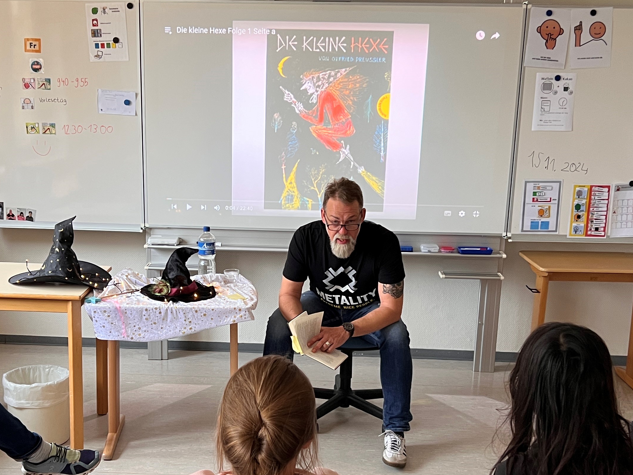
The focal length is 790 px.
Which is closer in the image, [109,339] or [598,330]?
[109,339]

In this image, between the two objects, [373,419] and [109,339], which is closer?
[109,339]

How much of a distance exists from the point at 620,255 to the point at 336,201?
1864 millimetres

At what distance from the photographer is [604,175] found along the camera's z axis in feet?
14.0

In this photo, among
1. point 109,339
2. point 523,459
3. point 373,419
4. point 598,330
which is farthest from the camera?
point 598,330

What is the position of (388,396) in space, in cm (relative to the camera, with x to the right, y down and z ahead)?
(30, 68, 336)

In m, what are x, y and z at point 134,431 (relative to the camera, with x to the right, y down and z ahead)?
(-0.80, 0.85, 3.40)

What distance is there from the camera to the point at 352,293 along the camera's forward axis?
11.4 ft

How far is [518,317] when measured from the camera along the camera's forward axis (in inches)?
180

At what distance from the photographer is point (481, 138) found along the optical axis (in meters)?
4.22

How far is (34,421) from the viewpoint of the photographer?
10.2 feet

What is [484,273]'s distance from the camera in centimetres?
427

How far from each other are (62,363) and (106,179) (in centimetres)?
105

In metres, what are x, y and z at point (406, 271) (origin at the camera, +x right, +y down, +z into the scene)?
(0.50, 0.20, 4.46)

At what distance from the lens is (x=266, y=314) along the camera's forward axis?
456 cm

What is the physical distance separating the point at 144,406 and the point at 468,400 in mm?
1604

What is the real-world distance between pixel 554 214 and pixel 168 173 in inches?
80.8

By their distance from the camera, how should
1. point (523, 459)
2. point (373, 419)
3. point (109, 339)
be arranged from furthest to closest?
point (373, 419) → point (109, 339) → point (523, 459)

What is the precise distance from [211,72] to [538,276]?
6.44 feet

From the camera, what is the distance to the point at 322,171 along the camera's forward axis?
425cm

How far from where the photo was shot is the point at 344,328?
10.8 feet

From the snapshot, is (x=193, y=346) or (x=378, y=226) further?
(x=193, y=346)

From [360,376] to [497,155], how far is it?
1.36m
